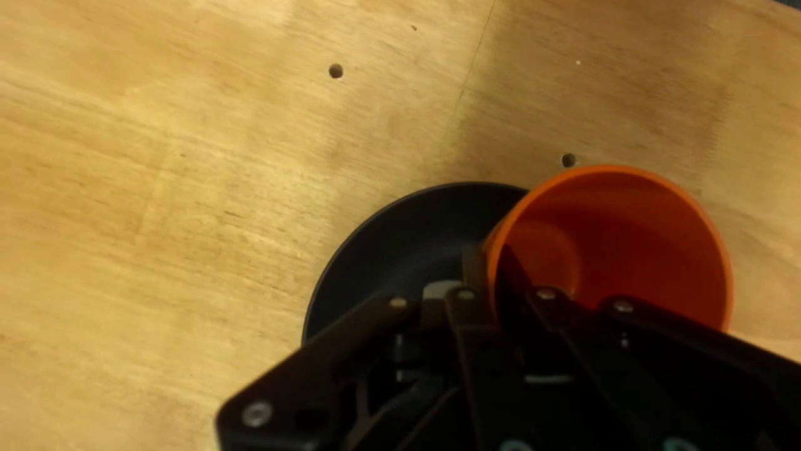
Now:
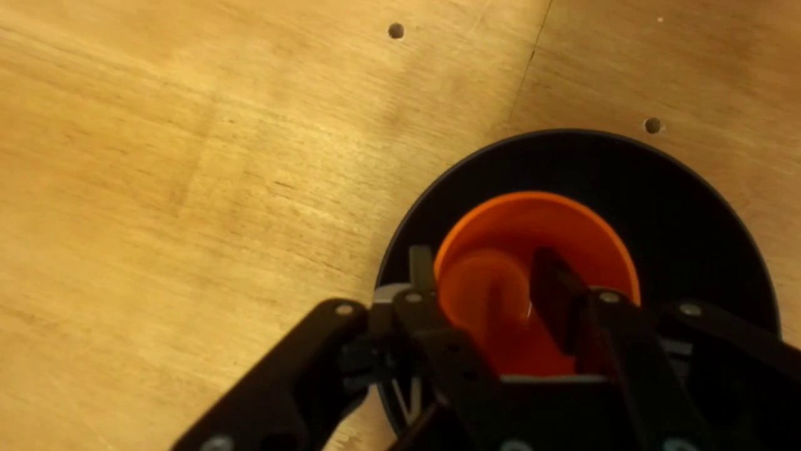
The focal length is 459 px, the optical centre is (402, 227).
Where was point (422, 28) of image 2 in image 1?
[359, 68]
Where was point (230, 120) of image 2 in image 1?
[182, 154]
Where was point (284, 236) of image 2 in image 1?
[233, 261]
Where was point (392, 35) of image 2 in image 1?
[332, 75]
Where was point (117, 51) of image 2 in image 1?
[72, 88]
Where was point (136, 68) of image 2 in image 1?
[91, 104]
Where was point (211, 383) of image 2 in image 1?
[170, 393]
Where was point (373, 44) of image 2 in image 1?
[314, 83]
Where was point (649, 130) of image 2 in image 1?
[565, 164]
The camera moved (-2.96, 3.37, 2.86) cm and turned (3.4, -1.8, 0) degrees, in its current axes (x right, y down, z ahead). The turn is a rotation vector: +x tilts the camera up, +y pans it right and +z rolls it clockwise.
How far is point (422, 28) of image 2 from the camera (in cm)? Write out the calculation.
Same point in image 1: (359, 68)
Lens distortion: small
Corrected for the turn = (359, 68) rotated by (-3.4, 1.8, 0) degrees = (374, 98)
Shift in y = 98 - 28 = 70 px
Pixels from centre = 98 - 227 = -129 px
Depth = (focal length * move down - pixels from centre * move ahead) / shift = (459 * 3.37 - (-129) * 2.86) / 70 = (1546.83 - (-368.94)) / 70 = 1915.77 / 70 = 27.4 cm
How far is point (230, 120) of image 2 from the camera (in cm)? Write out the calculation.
Same point in image 1: (182, 154)
Lens distortion: small
Corrected for the turn = (182, 154) rotated by (-3.4, 1.8, 0) degrees = (201, 183)
Shift in y = 183 - 120 = 63 px
Pixels from centre = 183 - 227 = -44 px
Depth = (focal length * move down - pixels from centre * move ahead) / shift = (459 * 3.37 - (-44) * 2.86) / 63 = (1546.83 - (-125.84)) / 63 = 1672.67 / 63 = 26.6 cm
